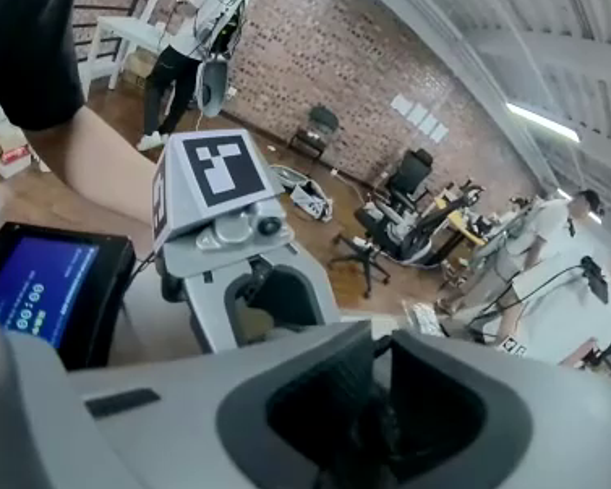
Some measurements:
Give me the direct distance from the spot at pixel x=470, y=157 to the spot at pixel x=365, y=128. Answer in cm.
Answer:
207.7 cm
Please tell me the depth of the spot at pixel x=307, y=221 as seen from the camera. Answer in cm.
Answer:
233.9 cm
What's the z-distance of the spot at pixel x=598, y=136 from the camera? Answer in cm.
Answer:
134.5 cm
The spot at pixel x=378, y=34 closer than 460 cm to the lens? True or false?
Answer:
True
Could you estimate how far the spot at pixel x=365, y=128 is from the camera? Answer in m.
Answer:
3.068 m
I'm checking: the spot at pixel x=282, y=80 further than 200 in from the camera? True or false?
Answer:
False
